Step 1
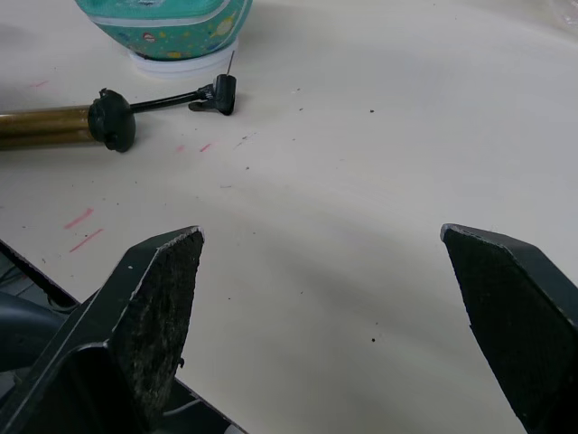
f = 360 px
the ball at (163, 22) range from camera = 30.2 centimeters
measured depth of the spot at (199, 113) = 29.2 centimeters
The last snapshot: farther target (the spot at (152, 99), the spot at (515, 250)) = The spot at (152, 99)
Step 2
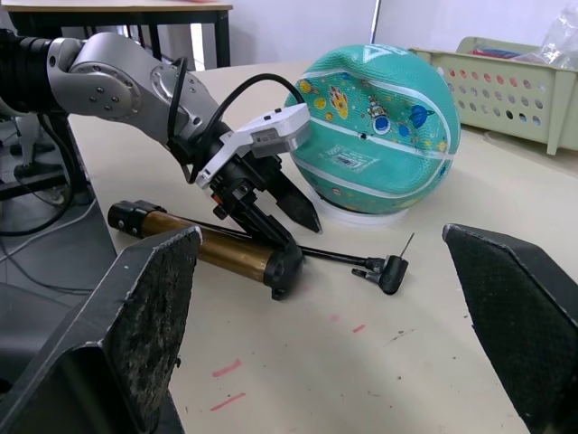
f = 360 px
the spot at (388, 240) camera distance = 33.9 centimeters
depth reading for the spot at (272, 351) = 23.6 centimeters
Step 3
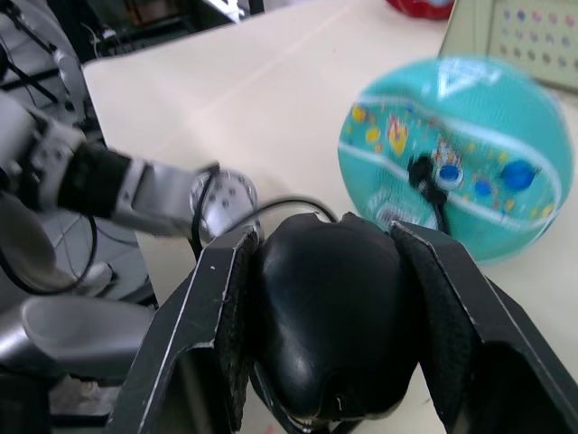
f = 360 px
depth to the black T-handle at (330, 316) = 6.8 centimeters
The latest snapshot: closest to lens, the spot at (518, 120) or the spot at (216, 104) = The spot at (518, 120)
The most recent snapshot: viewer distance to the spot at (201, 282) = 6.7 centimeters
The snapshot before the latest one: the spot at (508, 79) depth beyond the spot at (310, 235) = 17.7 centimeters
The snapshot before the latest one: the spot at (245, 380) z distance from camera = 21.9 centimeters
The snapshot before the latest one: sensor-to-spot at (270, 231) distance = 29.4 centimeters
